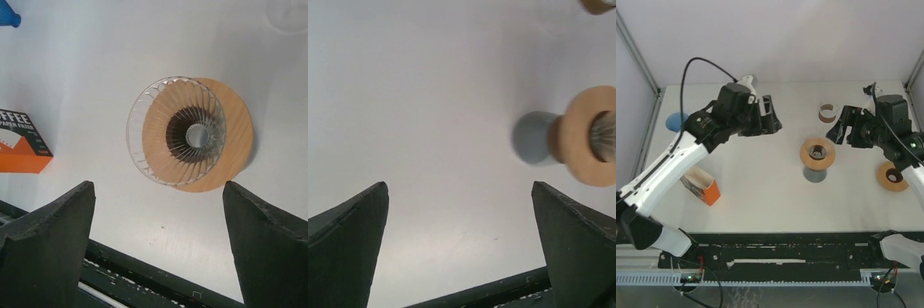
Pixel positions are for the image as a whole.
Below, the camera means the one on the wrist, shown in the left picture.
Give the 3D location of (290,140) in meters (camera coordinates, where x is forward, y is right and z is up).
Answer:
(0.369, 0.186, 0.018)

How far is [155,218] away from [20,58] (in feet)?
1.570

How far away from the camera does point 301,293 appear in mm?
67

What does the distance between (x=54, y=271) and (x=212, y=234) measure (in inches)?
14.17

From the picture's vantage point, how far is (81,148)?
546mm

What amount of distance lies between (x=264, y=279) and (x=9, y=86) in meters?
0.705

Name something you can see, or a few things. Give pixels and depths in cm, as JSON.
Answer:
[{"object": "orange filter box", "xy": [10, 150], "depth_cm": 49.8}]

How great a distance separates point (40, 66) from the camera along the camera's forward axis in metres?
0.606

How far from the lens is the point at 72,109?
1.835 feet

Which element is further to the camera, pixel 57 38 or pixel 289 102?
pixel 57 38

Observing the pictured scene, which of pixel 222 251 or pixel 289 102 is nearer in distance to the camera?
pixel 289 102

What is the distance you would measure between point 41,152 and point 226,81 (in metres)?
0.381

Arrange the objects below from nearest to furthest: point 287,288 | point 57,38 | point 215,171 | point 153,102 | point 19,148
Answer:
point 287,288 < point 215,171 < point 153,102 < point 19,148 < point 57,38

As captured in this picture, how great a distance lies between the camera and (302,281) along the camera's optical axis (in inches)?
2.62

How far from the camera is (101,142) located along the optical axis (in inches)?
20.59

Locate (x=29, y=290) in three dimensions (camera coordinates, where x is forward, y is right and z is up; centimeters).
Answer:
(7.5, -3.4, -3.7)

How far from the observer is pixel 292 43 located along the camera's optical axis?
0.370 meters

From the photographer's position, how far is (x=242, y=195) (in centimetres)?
11.7
